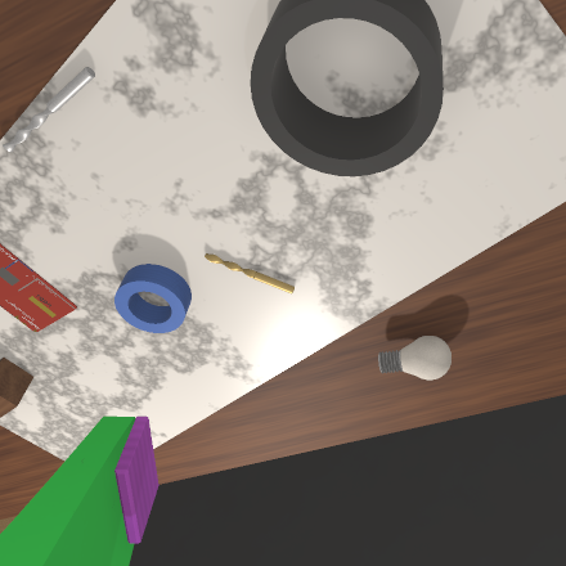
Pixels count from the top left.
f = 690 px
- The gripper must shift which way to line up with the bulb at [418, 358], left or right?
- right
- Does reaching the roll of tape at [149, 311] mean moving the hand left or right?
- Pretty sure it's left.
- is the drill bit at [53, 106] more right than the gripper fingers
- no
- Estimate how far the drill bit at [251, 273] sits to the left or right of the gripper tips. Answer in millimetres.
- Looks like 72mm left.
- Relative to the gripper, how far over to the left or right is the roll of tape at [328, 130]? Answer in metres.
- Roughly 0.015m left for the roll of tape at [328, 130].
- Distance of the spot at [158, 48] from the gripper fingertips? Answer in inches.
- It's 13.0in.
